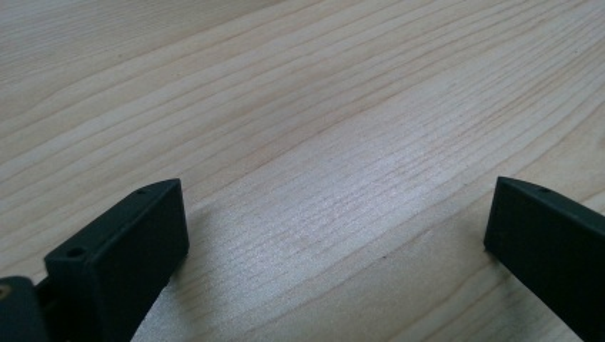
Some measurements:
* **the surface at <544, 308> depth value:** 11.1 centimeters
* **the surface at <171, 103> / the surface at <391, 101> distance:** 11.6 centimeters
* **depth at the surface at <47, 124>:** 16.1 centimeters
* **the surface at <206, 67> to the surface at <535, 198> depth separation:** 9.8 centimeters
